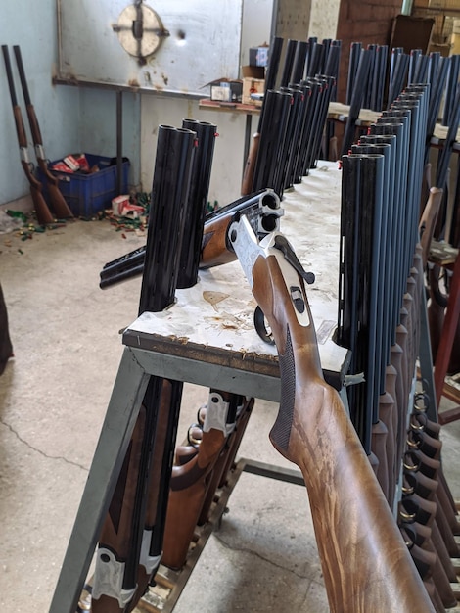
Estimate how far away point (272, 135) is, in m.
1.166
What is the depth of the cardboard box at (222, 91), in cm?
353.9
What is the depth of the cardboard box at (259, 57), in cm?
349.4
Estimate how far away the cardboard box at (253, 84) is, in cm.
337.3
